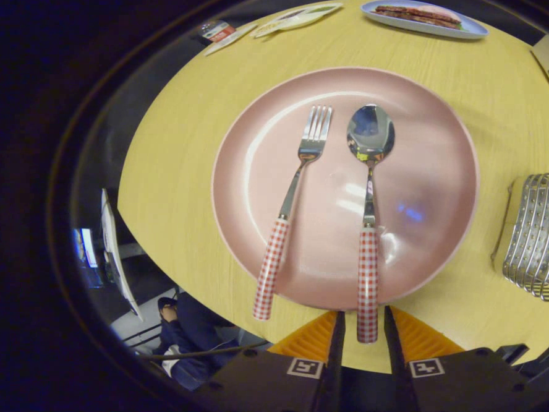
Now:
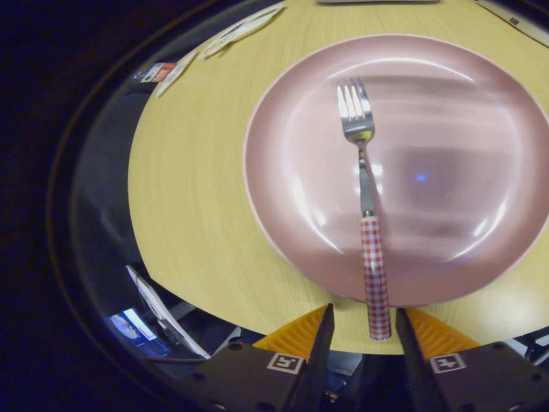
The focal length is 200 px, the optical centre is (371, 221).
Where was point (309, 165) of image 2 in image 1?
[262, 167]
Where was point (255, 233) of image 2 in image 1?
[210, 206]
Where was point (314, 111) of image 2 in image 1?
[286, 125]
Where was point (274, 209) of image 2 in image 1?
[225, 192]
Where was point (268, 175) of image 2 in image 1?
[232, 165]
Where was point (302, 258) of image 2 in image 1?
[228, 236]
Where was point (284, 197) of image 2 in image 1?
[236, 186]
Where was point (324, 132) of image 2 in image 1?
[284, 145]
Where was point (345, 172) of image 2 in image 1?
[283, 181]
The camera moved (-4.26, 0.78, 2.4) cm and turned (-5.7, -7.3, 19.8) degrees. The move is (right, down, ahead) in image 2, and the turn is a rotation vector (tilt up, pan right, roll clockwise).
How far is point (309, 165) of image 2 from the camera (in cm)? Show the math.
In image 1: (262, 167)
Lens distortion: too large to triangulate
Depth by eye ≈ 11.8 cm
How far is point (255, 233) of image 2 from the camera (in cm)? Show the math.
In image 1: (210, 206)
Lens distortion: too large to triangulate
Depth by eye ≈ 13.9 cm
